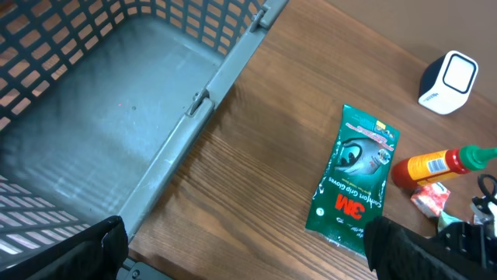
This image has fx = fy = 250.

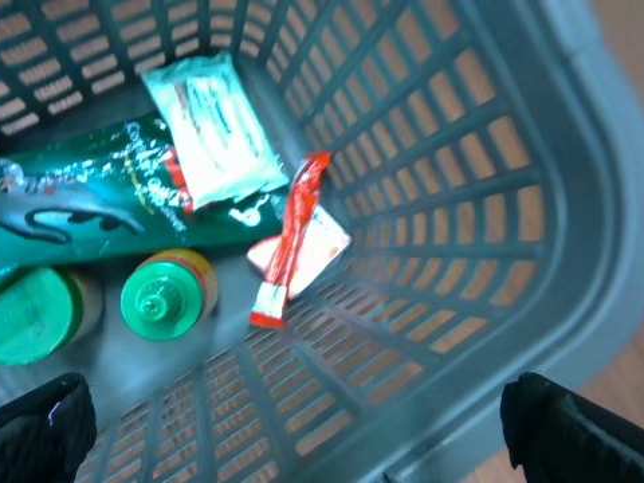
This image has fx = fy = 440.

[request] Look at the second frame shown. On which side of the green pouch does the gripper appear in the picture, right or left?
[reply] Right.
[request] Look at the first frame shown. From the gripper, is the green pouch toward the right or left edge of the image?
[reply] Right.
